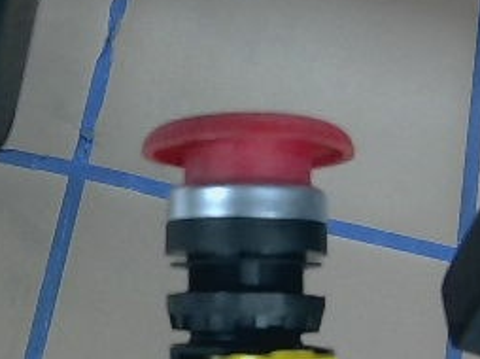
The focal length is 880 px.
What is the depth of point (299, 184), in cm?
15.6
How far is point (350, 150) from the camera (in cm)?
15.7
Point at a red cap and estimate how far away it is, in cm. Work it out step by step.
Location: (222, 148)
Edges: (144, 149), (352, 149)
Size in the image = 352 - 144 = 208 px
True size ≈ 3.8 cm
Distance = focal length × true size / size in the image = 880 × 3.8 / 208 = 16.1 cm
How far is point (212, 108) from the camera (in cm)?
52.2
